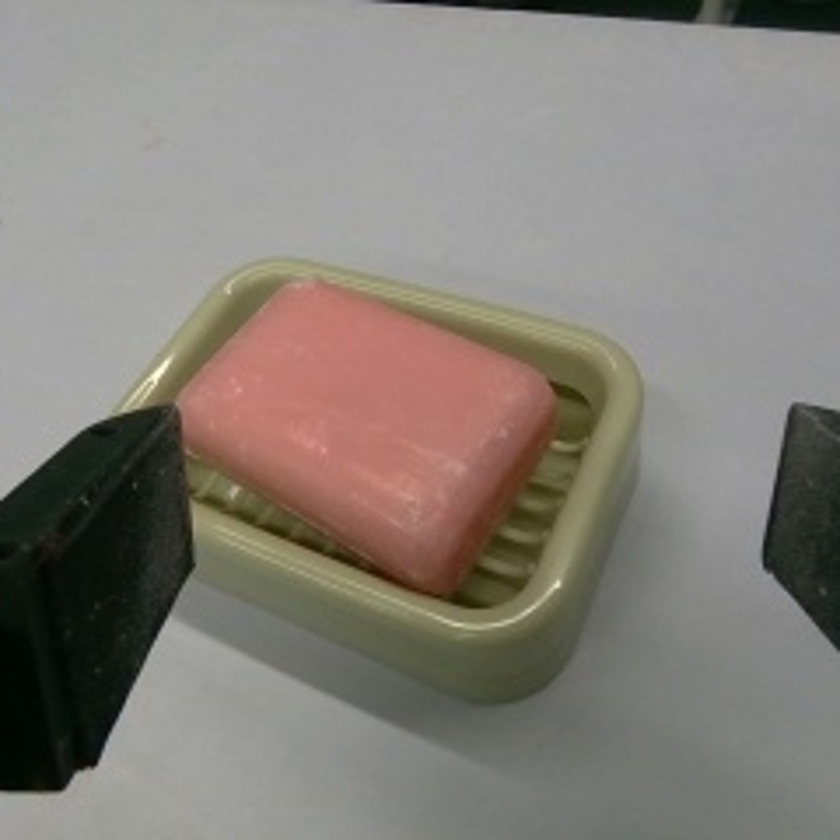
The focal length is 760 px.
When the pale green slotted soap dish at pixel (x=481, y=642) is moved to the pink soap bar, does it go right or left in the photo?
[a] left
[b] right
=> a
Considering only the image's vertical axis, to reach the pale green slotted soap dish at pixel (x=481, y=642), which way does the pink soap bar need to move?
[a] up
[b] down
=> b
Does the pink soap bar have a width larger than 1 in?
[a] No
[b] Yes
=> b
